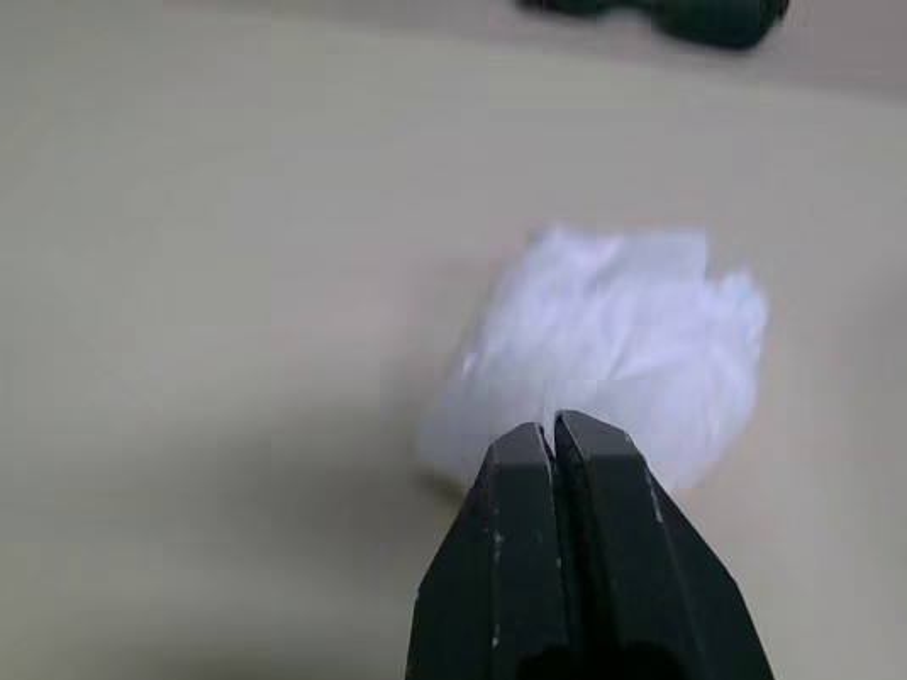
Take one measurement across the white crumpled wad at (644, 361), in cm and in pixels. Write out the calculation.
Physical size ≈ 5.6 cm
Edge pixels: (458, 354), (758, 366)
Apparent size = √((758 - 458)² + (366 - 354)²) = 300 px
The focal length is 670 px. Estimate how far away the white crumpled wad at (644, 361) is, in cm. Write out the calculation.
Distance from the camera = focal length · physical size / apparent size = 670 · 5.6 / 300 = 12.5 cm
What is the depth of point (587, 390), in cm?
11.9
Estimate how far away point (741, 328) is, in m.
0.124
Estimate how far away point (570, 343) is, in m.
0.122
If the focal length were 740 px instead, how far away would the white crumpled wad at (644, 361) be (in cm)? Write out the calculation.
Distance from the camera = focal length · physical size / apparent size = 740 · 5.6 / 300 = 13.8 cm
